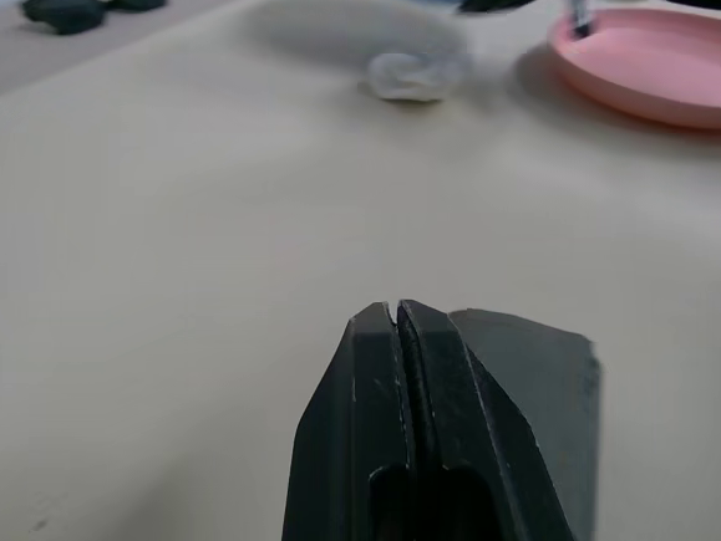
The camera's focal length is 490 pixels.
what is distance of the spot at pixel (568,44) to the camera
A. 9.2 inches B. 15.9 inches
B
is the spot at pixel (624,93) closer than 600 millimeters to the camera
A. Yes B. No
A
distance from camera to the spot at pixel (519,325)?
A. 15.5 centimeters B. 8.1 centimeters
A
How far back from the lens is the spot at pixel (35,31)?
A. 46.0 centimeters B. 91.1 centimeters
A
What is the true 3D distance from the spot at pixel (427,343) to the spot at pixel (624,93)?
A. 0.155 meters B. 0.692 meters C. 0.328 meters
C
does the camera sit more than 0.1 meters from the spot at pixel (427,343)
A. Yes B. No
B
